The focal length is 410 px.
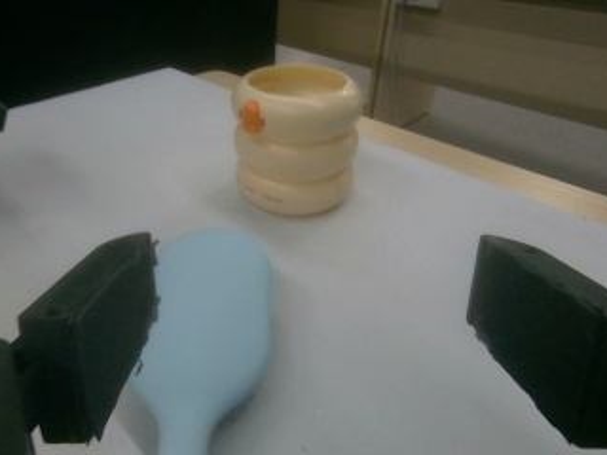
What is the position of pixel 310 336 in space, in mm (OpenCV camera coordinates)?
(4, 65, 248)

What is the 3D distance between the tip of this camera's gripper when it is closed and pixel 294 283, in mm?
173

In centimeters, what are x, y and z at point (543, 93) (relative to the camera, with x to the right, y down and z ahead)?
(82.1, -46.0, 147.1)

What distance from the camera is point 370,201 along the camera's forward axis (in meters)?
0.366

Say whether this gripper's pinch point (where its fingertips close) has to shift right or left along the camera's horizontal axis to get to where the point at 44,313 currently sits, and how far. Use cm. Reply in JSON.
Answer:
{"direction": "left", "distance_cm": 4.0}

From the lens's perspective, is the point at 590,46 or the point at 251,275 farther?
the point at 590,46

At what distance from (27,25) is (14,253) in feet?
2.031

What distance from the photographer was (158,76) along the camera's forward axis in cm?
60.1

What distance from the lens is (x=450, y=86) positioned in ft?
5.295

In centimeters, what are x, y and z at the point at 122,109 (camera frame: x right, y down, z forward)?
(-22.8, -14.9, 50.2)

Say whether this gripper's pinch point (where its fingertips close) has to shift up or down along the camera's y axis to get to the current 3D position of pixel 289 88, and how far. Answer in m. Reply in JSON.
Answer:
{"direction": "up", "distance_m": 0.128}

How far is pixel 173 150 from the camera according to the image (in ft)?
1.393

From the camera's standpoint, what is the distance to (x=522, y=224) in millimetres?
351

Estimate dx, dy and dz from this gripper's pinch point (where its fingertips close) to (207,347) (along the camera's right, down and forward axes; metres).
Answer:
(-0.046, 0.051, 0.080)

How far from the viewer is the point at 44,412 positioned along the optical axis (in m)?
0.063

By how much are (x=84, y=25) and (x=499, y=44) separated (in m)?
1.314

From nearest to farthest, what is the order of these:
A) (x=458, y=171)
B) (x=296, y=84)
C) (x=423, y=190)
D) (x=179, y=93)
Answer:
(x=296, y=84)
(x=423, y=190)
(x=458, y=171)
(x=179, y=93)

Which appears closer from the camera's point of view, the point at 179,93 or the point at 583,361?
the point at 583,361

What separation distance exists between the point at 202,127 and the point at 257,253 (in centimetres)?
27.4

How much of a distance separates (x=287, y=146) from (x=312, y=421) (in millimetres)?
185

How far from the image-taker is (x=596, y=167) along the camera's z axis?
189.4 centimetres

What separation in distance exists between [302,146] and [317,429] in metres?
0.188

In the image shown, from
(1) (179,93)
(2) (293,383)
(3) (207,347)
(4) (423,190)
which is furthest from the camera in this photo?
(1) (179,93)

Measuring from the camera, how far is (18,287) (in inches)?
10.37

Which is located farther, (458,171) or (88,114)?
(88,114)

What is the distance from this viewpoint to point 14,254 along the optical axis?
28.7 centimetres

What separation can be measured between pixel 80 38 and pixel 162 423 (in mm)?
845
